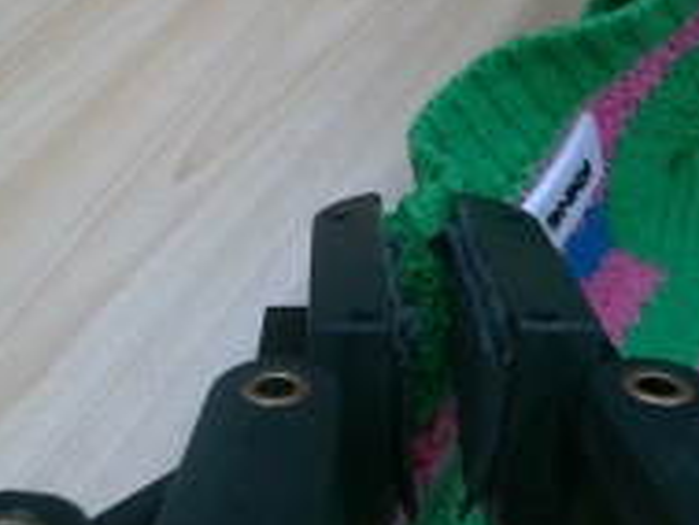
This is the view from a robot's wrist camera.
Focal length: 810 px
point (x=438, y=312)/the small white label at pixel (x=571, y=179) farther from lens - the small white label at pixel (x=571, y=179)
